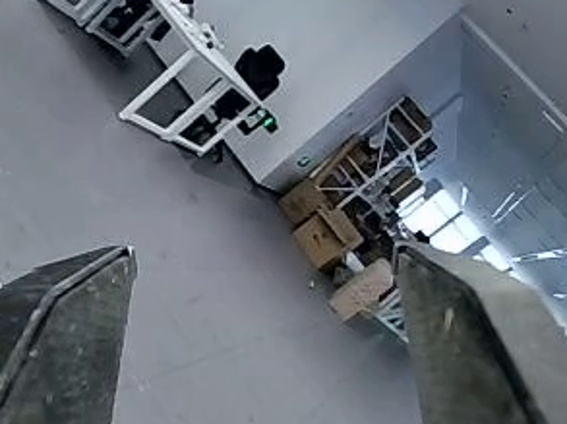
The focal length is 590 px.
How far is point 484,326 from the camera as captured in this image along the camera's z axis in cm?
6.5

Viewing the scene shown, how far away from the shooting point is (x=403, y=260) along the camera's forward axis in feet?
0.294

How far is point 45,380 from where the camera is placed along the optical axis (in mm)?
67

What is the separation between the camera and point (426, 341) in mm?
78

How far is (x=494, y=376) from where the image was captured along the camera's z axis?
0.207 feet
